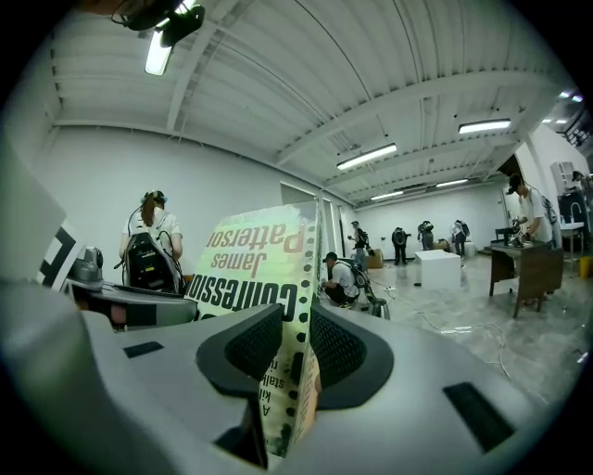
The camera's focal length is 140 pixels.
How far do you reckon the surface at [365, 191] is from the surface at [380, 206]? About 98.9 cm
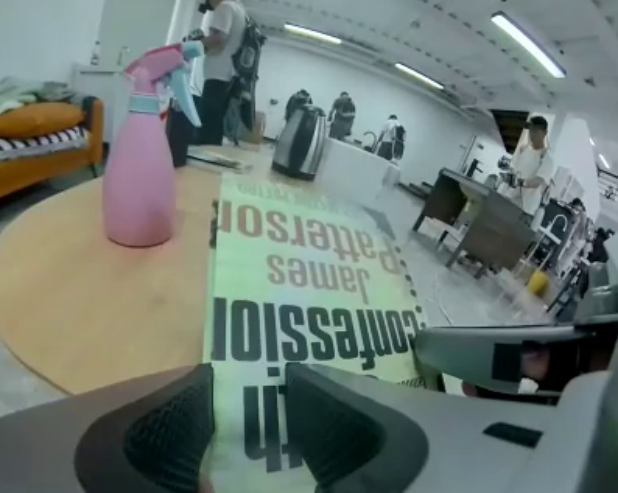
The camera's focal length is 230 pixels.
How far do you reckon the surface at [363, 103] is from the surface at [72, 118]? About 578.2 cm
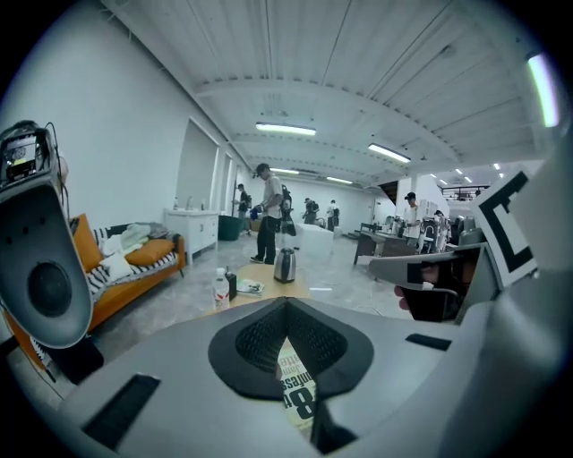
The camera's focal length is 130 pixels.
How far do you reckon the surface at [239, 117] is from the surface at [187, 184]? About 180.1 cm
